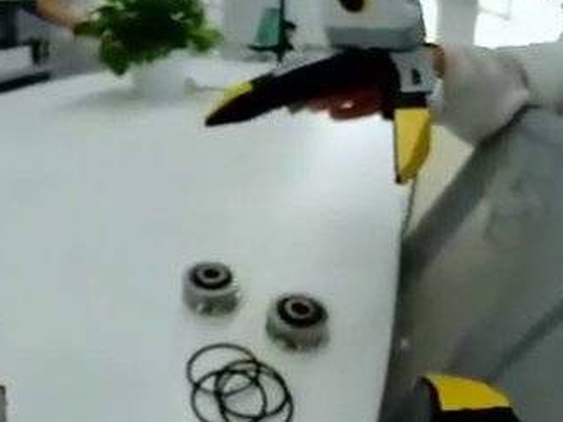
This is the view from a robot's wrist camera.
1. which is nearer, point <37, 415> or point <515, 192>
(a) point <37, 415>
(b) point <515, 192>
(a)
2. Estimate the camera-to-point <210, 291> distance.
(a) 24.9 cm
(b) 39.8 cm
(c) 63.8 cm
(a)
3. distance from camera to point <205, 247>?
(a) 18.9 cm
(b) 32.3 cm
(b)
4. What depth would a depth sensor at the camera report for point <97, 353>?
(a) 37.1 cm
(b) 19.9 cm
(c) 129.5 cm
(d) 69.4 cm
(b)
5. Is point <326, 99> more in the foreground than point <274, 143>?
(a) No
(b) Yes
(b)
